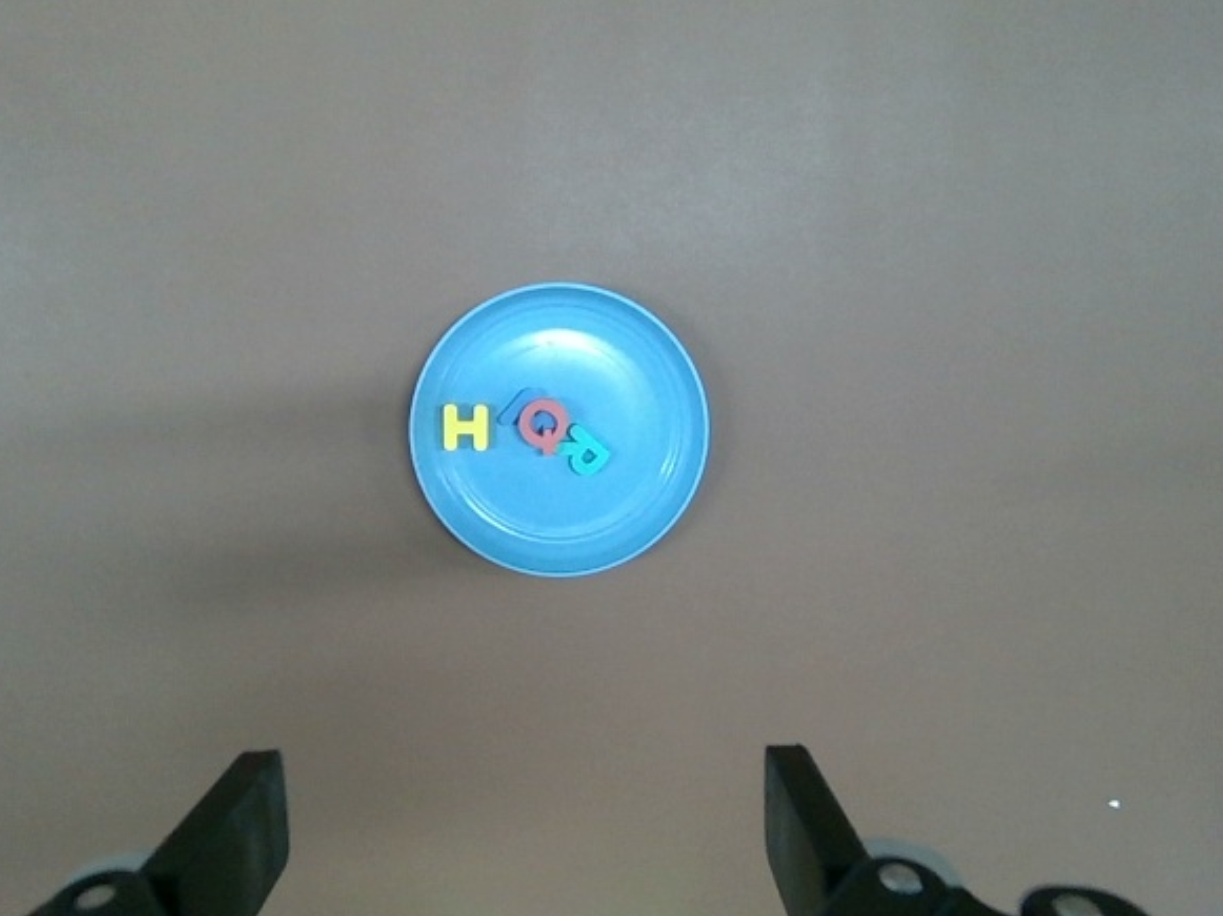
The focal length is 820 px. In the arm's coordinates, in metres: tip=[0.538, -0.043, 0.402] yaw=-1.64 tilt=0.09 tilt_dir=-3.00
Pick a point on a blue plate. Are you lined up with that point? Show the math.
Blue plate: at (560, 405)
Where the gripper would land: (547, 431)
Error right in the picture ≈ 0.010 m
Error up in the picture ≈ 0.018 m
Picture right, in the arm's axes = (cos(yaw), sin(yaw)) = (cos(-1.64), sin(-1.64)) = (-0.069, -0.998)
Picture up, in the arm's axes = (-sin(yaw), cos(yaw)) = (0.998, -0.069)
Move = error right * picture right + error up * picture up = 0.010 * (-0.069, -0.998) + 0.018 * (0.998, -0.069) = (0.017, -0.011) m
New position = tip + move = (0.538, -0.043) + (0.017, -0.011) = (0.555, -0.054) m
Length of the move = sqrt(0.017^2 + (-0.011)^2) = 0.02025 m
Lined up (within 0.02 m)? 0.02025 >= 0.02, so no
